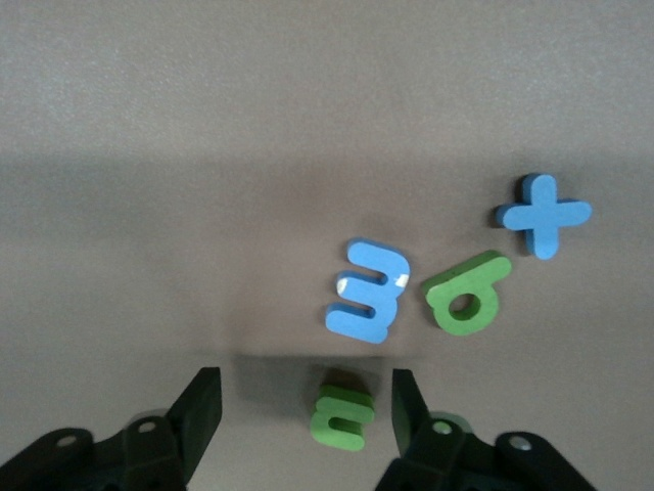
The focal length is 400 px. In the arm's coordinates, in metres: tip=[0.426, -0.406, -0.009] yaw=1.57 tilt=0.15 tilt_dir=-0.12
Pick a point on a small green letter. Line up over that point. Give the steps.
Small green letter: at (342, 414)
Spot straight below the gripper: (305, 398)
Error right in the image ~ 0.015 m
Error up in the image ~ -0.003 m
Image right, in the arm's axes = (cos(yaw), sin(yaw)) = (cos(1.57), sin(1.57)) = (0.001, 1.000)
Image up, in the arm's axes = (-sin(yaw), cos(yaw)) = (-1.000, 0.001)
Move = error right * image right + error up * image up = 0.015 * (0.001, 1.000) + (-0.003) * (-1.000, 0.001) = (0.003, 0.015) m
New position = tip + move = (0.426, -0.406) + (0.003, 0.015) = (0.429, -0.391) m
Distance to move = sqrt(0.003**2 + 0.015**2) = 0.015 m
Lined up to begin with (within 0.02 m)? 0.015 < 0.02, so yes
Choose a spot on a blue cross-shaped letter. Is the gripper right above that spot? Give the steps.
Blue cross-shaped letter: at (544, 215)
Spot straight below the gripper: (305, 398)
Error right in the image ~ 0.085 m
Error up in the image ~ 0.077 m
Image right, in the arm's axes = (cos(yaw), sin(yaw)) = (cos(1.57), sin(1.57)) = (0.001, 1.000)
Image up, in the arm's axes = (-sin(yaw), cos(yaw)) = (-1.000, 0.001)
Move = error right * image right + error up * image up = 0.085 * (0.001, 1.000) + 0.077 * (-1.000, 0.001) = (-0.077, 0.085) m
New position = tip + move = (0.426, -0.406) + (-0.077, 0.085) = (0.349, -0.321) m
Distance to move = sqrt((-0.077)**2 + 0.085**2) = 0.115 m
Lined up (within 0.02 m)? 0.115 >= 0.02, so no
